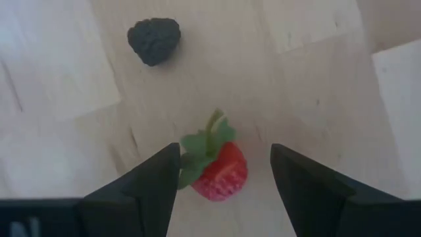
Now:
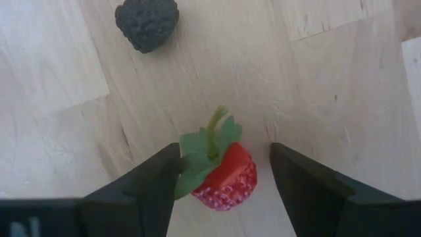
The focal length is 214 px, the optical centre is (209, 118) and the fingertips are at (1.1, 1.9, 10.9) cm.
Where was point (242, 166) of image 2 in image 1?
[235, 161]
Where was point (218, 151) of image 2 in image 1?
[214, 147]
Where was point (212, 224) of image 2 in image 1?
[208, 213]
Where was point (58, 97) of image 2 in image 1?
[77, 105]
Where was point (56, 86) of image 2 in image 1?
[76, 96]
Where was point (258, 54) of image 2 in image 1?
[250, 65]
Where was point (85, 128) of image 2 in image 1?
[99, 131]
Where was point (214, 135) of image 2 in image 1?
[211, 134]
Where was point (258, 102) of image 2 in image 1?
[249, 106]
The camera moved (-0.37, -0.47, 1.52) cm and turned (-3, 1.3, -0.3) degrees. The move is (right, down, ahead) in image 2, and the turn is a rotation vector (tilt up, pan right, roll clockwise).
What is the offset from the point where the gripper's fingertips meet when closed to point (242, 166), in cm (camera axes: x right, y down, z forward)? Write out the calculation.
Match in image 1: (235, 161)
Lens distortion: small
Without the rotation = (235, 161) rotated by (3, -1.3, 0.3) degrees = (230, 149)
Parallax in y = 149 − 166 = -17 px
Pixels from centre = 149 − 118 = 31 px
Depth = (focal length × move down − pixels from centre × move ahead) / parallax = (214 × (-0.47) − 31 × 1.52) / (-17) = (-100.58 − 47.12) / (-17) = -147.7 / (-17) = 8.7 cm
Right of the camera = (x − centre x) × depth / focal length = (242 − 209) × 8.7 / 214 = 1.3 cm
Down from the camera = (y − centre y) × depth / focal length = (166 − 118) × 8.7 / 214 = 2.0 cm
Offset = (right, down, depth) − fingertips = (1.3, 2.0, 8.7) − (1.1, 1.9, 10.9) = (0.2, 0.1, -2.2) cm
Between the fingers? yes
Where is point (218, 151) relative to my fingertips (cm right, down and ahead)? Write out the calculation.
Match in image 1: (214, 147)
Lens distortion: small
Without the rotation = (214, 147) rotated by (3, -1.3, 0.3) degrees = (209, 136)
Parallax in y = 136 − 151 = -15 px
Pixels from centre = 136 − 118 = 18 px
Depth = (focal length × move down − pixels from centre × move ahead) / parallax = (214 × (-0.47) − 18 × 1.52) / (-15) = (-100.58 − 27.36) / (-15) = -127.94 / (-15) = 8.5 cm
Right of the camera = (x − centre x) × depth / focal length = (218 − 209) × 8.5 / 214 = 0.4 cm
Down from the camera = (y − centre y) × depth / focal length = (151 − 118) × 8.5 / 214 = 1.3 cm
Offset = (right, down, depth) − fingertips = (0.4, 1.3, 8.5) − (1.1, 1.9, 10.9) = (-0.7, -0.6, -2.4) cm
Between the fingers? maybe
